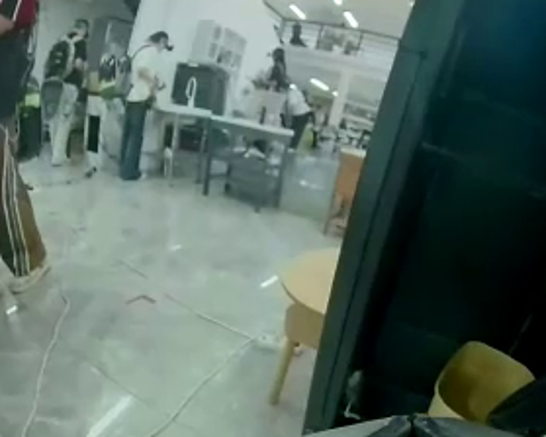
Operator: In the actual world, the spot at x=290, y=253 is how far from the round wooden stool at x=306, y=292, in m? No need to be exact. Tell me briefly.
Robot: Close to 1.4 m.
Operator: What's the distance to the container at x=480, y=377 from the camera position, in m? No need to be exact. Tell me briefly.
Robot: Approximately 0.3 m.
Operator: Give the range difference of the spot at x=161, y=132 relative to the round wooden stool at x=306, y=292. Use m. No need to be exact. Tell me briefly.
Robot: The spot at x=161, y=132 is 2.8 m farther back.
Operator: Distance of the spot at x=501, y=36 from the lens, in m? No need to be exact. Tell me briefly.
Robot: The spot at x=501, y=36 sits about 0.2 m away.
